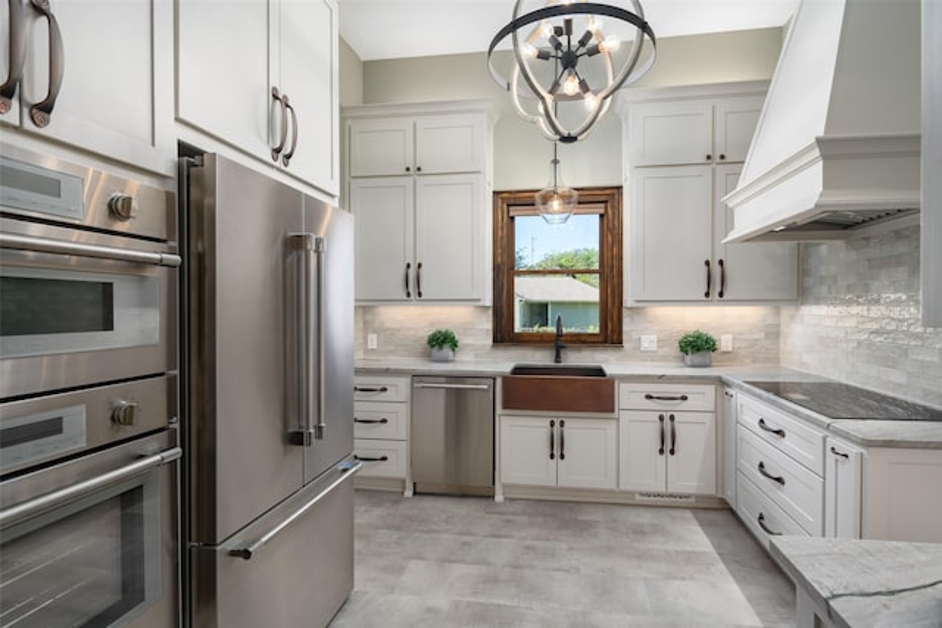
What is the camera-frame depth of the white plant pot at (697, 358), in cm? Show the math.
Opposite edges: (683, 359), (712, 359)
Real size across the line of sight ≈ 20.1 cm
Size in pixels = 712 − 683 = 29 px
Focal length ≈ 520 px
Distance = focal length × real size ÷ size in pixels = 520 × 20.1 ÷ 29 = 360.4 cm
